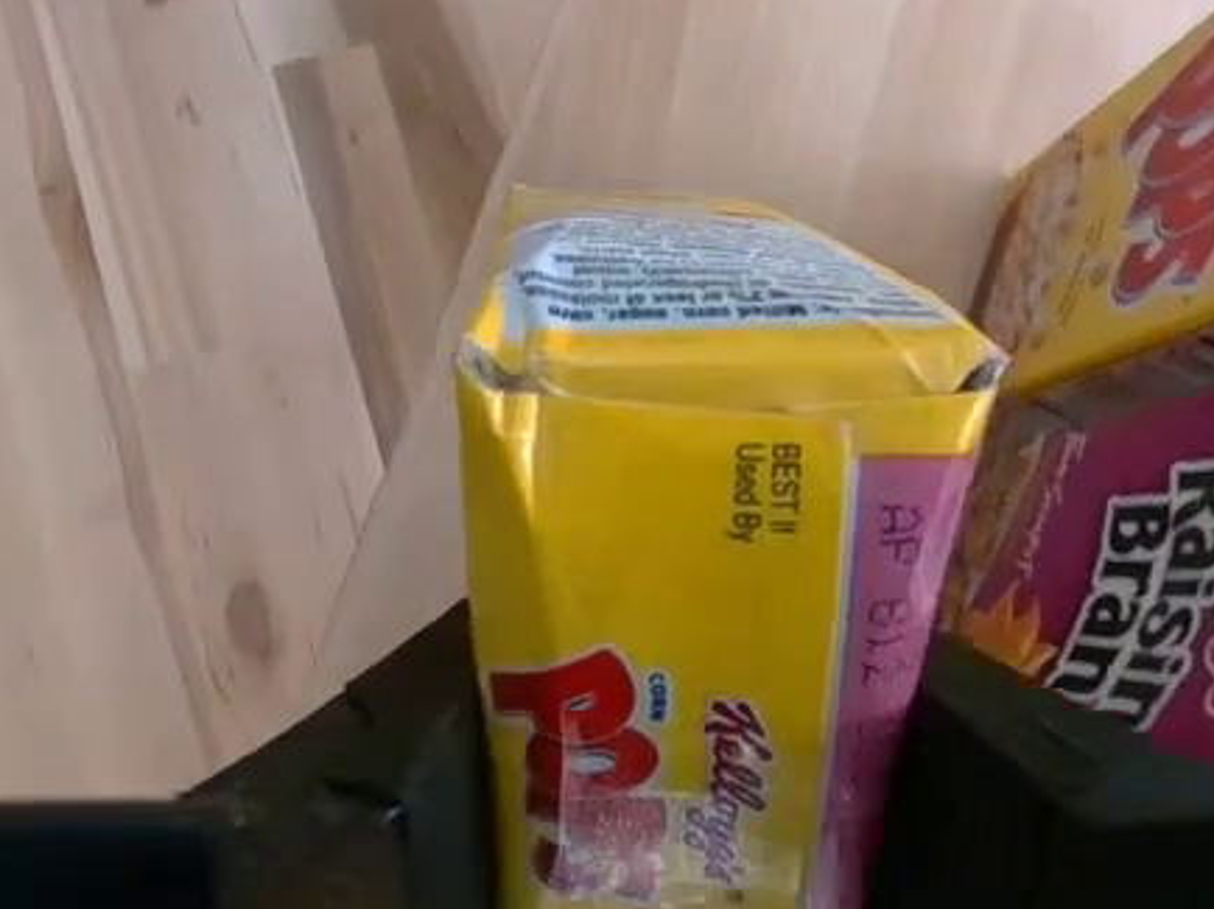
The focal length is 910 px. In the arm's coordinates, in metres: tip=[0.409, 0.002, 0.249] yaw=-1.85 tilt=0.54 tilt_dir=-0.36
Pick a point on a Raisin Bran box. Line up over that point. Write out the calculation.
Raisin Bran box: pixel (1207, 577)
Going straight down, the gripper lands at: (674, 608)
Offset right in the image: about 0.077 m
Offset up in the image: about 0.004 m
Image right, in the arm's axes = (cos(yaw), sin(yaw)) = (cos(-1.85), sin(-1.85)) = (-0.276, -0.961)
Image up, in the arm's axes = (-sin(yaw), cos(yaw)) = (0.961, -0.276)
Move = offset right * image right + offset up * image up = 0.077 * (-0.276, -0.961) + 0.004 * (0.961, -0.276) = (-0.017, -0.075) m
Goal = tip + move = (0.409, 0.002) + (-0.017, -0.075) = (0.392, -0.073) m
Distance to move = sqrt((-0.017)^2 + (-0.075)^2) = 0.077 m
Lined up before moving (within 0.02 m)? 0.077 >= 0.02, so no
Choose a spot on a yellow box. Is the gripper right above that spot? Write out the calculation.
Yellow box: pixel (723, 387)
Going straight down, the gripper lands at: (674, 608)
Offset right in the image: about -0.002 m
Offset up in the image: about 0.016 m
Image right, in the arm's axes = (cos(yaw), sin(yaw)) = (cos(-1.85), sin(-1.85)) = (-0.276, -0.961)
Image up, in the arm's axes = (-sin(yaw), cos(yaw)) = (0.961, -0.276)
Move = offset right * image right + offset up * image up = -0.002 * (-0.276, -0.961) + 0.016 * (0.961, -0.276) = (0.016, -0.002) m
Goal = tip + move = (0.409, 0.002) + (0.016, -0.002) = (0.425, 0.000) m
Distance to move = sqrt(0.016^2 + (-0.002)^2) = 0.016 m
Lined up (within 0.02 m)? 0.016 < 0.02, so yes
